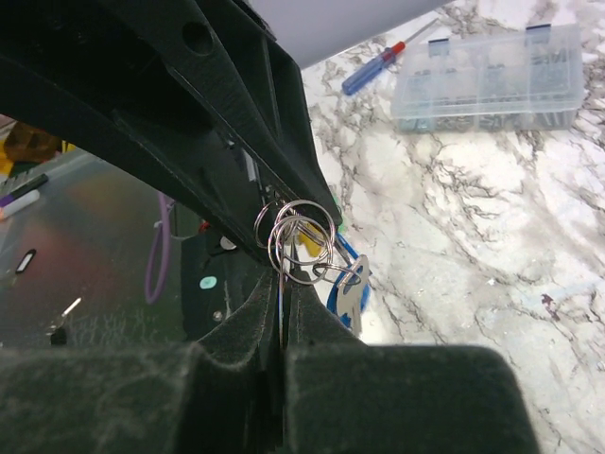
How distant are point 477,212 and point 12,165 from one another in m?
2.46

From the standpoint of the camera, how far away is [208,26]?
4.17 inches

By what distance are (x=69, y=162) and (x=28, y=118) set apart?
770 millimetres

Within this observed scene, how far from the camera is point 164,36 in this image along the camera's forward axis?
0.10 meters

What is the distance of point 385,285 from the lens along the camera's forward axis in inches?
15.02

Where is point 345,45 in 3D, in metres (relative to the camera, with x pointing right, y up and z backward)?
(0.076, 0.348, -0.699)

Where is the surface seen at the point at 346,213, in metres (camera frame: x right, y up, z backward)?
(0.050, 0.020, -0.449)

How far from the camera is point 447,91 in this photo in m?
0.46

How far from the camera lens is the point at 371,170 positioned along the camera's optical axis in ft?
1.55

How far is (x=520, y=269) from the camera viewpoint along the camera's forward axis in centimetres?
34.4

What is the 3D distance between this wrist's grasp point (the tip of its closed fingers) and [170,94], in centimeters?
8.9

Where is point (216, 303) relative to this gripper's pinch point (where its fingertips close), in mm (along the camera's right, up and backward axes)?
(-99, -67, -289)

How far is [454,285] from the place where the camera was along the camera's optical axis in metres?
0.36

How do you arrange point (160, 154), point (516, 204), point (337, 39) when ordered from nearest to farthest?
point (160, 154), point (516, 204), point (337, 39)

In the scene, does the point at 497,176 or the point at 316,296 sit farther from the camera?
the point at 497,176

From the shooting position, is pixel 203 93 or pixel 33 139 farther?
pixel 33 139

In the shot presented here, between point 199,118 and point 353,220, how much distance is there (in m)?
0.30

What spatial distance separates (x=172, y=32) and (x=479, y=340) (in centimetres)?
32.8

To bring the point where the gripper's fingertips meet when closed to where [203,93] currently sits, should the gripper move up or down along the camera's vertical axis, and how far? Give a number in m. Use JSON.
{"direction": "up", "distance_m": 0.062}

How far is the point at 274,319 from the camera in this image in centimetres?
9.2

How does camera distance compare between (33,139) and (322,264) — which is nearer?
(322,264)

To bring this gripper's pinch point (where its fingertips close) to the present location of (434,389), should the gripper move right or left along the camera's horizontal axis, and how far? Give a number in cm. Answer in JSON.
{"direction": "right", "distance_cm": 1.6}

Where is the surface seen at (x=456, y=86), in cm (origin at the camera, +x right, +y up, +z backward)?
(18.7, 17.8, -45.7)

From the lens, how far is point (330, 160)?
509mm

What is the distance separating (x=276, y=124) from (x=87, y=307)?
0.50 meters

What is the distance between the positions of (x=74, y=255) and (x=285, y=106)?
0.57m

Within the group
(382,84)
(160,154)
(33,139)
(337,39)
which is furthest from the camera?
(33,139)
